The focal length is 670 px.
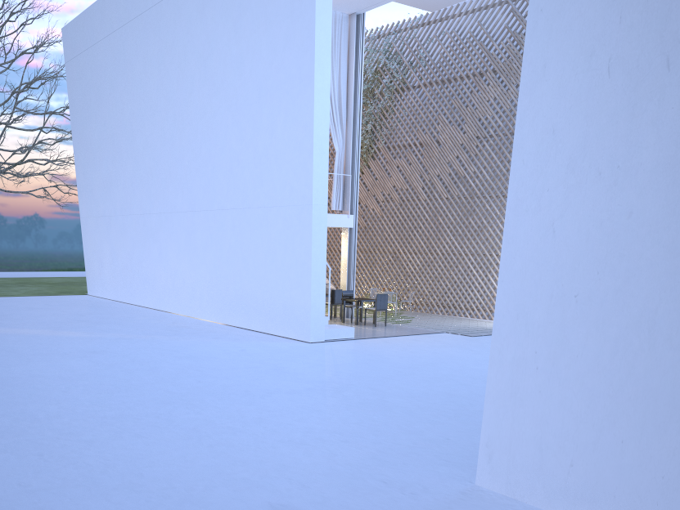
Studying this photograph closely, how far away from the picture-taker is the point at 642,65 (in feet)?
8.34

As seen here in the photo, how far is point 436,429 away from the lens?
155 inches

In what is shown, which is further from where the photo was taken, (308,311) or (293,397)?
(308,311)

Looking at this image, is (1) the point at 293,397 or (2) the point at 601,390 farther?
(1) the point at 293,397

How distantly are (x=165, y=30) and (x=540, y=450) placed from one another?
28.7ft

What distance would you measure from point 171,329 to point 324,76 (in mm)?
3236

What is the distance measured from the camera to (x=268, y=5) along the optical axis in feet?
26.7

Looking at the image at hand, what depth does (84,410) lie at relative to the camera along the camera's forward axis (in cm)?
416

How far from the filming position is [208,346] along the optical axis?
706 cm

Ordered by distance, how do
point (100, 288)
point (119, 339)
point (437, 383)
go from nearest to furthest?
point (437, 383) → point (119, 339) → point (100, 288)

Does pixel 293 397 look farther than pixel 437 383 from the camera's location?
No

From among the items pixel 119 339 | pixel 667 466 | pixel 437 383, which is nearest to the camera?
pixel 667 466

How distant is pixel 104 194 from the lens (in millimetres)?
12407

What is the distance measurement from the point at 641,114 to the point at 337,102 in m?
7.86

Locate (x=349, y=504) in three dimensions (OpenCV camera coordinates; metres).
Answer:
(0.05, 0.99, 2.65)

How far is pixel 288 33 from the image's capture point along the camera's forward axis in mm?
7840

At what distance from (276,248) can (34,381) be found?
3518mm

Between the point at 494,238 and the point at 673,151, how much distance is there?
323 inches

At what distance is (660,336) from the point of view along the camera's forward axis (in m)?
2.37

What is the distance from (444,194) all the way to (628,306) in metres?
8.83

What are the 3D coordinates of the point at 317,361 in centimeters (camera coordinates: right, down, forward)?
(-21, 94, 630)

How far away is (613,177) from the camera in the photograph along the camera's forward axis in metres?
2.58

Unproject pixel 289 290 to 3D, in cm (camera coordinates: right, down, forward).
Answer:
(-56, 38, 784)
